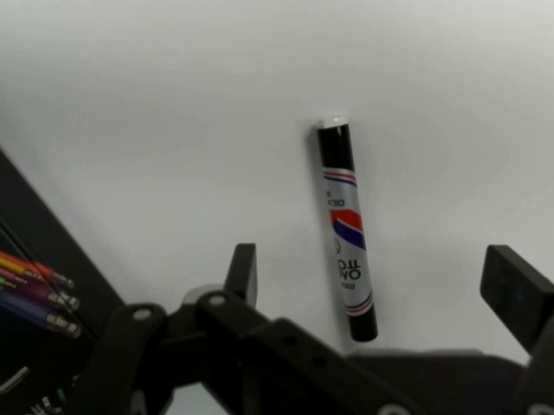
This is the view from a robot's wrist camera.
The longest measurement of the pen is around 11.9 centimeters.
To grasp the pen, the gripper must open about 1.5 centimeters.
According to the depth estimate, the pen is 21.0 centimeters from the camera.
